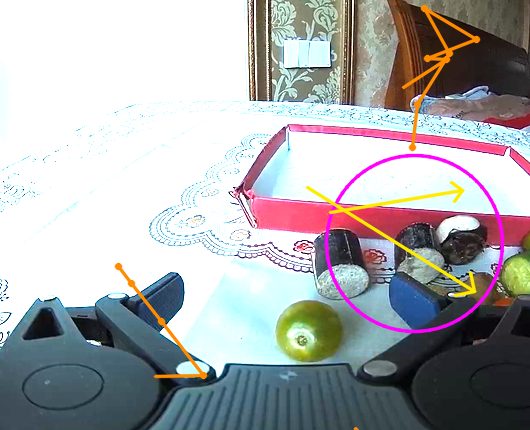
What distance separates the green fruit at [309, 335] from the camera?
About 0.145m from the camera.
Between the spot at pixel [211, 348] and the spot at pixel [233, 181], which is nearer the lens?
The spot at pixel [211, 348] is nearer the lens.
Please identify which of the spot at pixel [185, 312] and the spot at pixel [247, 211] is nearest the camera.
The spot at pixel [185, 312] is closest.
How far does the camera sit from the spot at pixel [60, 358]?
About 0.057m from the camera.
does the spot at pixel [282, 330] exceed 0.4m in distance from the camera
No
